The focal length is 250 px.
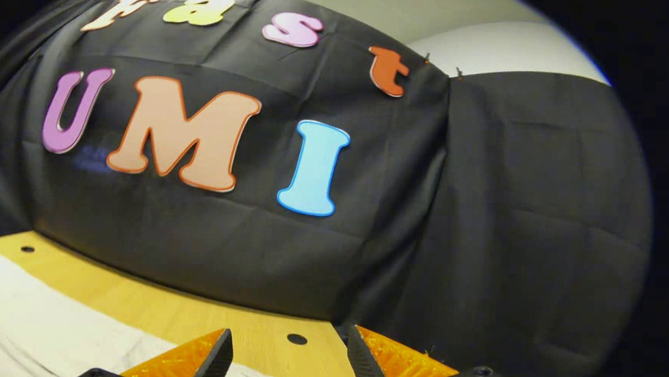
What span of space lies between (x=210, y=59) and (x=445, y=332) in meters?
1.249

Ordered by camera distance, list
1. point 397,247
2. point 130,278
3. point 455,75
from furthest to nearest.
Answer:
1. point 455,75
2. point 397,247
3. point 130,278

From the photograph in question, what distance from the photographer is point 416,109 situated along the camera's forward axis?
96.7 centimetres

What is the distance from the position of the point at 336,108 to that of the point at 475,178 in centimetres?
61.1

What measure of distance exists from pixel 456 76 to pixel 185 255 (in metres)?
1.750

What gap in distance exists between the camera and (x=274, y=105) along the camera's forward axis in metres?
0.664

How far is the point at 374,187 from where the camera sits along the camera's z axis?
2.527ft

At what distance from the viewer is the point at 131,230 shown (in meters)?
0.470

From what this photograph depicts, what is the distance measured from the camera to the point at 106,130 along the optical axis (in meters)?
0.431

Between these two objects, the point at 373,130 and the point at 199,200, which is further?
the point at 373,130

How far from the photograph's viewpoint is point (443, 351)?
0.603 m

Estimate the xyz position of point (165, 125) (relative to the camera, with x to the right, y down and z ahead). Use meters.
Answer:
(-0.425, -0.212, 0.514)

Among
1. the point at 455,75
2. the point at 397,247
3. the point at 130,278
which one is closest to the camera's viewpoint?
the point at 130,278

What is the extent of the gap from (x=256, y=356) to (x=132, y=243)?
46.4cm

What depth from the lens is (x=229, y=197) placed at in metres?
0.581

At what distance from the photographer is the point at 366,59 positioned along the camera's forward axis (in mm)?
862

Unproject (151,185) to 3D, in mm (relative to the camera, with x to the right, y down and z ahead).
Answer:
(-460, -28, 498)

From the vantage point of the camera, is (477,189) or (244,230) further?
(477,189)

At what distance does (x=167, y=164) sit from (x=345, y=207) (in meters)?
0.513

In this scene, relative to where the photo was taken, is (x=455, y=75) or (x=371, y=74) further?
(x=455, y=75)

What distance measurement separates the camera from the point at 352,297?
0.705m

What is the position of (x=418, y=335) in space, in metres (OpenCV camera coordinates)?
(0.336, 0.572, 0.699)

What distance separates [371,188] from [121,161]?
2.417ft
